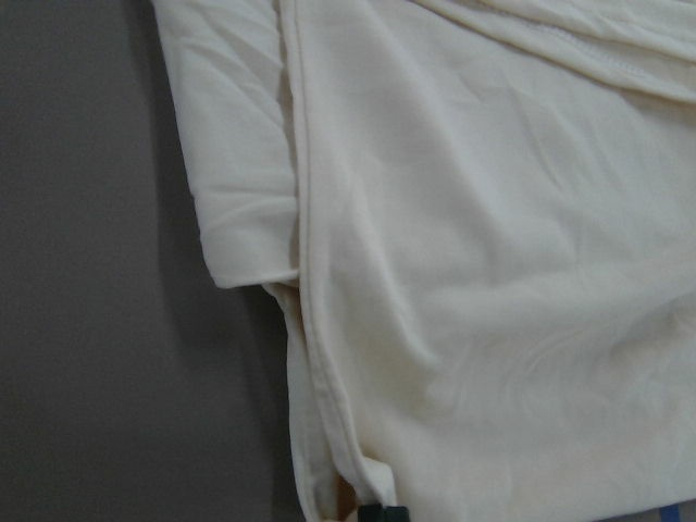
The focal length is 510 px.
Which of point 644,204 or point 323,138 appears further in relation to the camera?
point 644,204

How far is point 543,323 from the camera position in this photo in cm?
18.9

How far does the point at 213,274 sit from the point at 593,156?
6.56 inches

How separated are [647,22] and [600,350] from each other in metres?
0.164

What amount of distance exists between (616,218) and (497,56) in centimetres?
8.4

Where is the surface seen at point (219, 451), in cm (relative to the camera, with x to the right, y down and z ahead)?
(-4.1, 5.9, 16.0)

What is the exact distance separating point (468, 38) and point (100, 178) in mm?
153

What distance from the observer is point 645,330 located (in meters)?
0.215

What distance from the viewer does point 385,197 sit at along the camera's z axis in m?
0.179

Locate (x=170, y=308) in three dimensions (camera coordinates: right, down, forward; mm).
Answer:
(-57, 14, 163)

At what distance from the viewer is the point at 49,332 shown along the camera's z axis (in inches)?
5.94

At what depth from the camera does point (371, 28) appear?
19.7cm

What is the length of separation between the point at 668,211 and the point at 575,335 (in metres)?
0.079

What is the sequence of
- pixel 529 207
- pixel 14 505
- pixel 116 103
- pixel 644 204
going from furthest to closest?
pixel 644 204
pixel 529 207
pixel 116 103
pixel 14 505

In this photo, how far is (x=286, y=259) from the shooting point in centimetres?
15.5

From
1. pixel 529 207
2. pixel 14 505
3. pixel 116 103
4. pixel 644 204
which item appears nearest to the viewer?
pixel 14 505

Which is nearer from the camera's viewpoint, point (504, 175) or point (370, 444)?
point (370, 444)

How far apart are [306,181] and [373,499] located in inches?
3.89

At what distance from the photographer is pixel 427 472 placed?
0.167m

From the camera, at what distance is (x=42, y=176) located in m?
0.158

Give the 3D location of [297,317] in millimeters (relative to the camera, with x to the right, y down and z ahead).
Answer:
(-17, 17, 163)

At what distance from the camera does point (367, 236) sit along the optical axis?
16.4 cm
